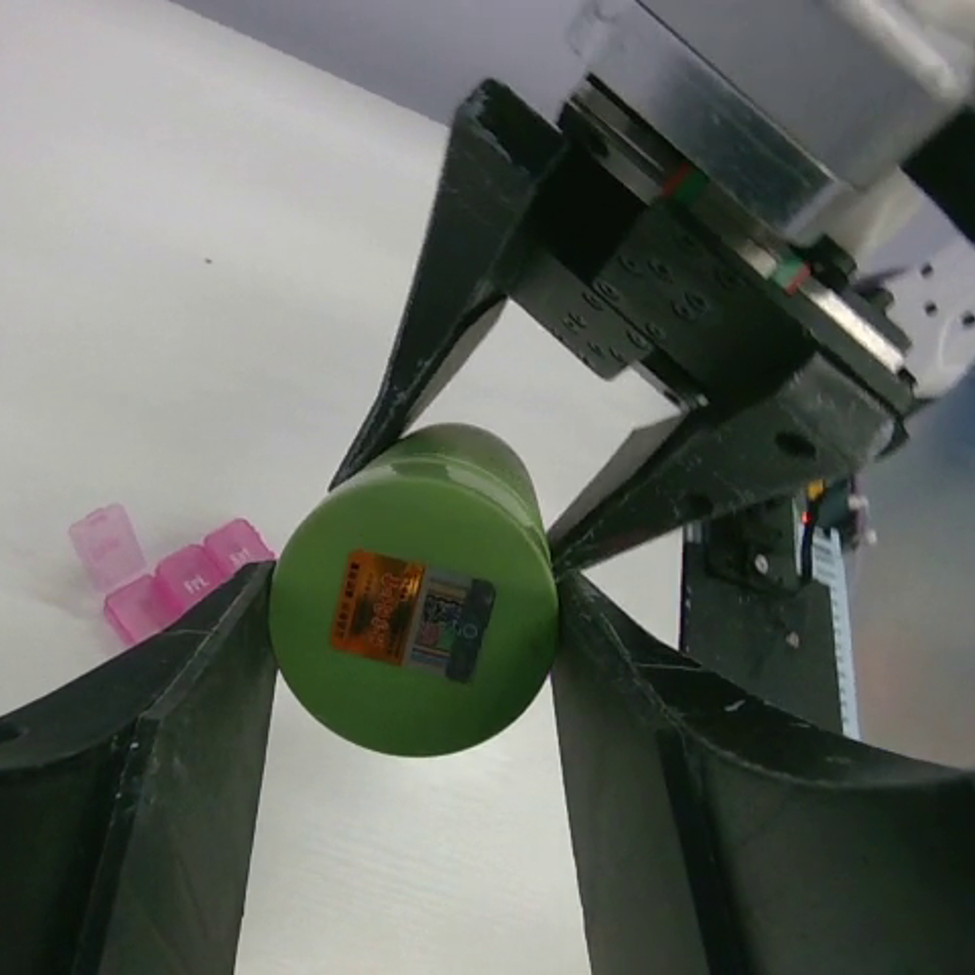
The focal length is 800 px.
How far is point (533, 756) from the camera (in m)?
0.437
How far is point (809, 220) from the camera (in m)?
0.096
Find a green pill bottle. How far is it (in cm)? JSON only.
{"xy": [411, 594], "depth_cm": 13.0}
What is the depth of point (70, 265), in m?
0.498
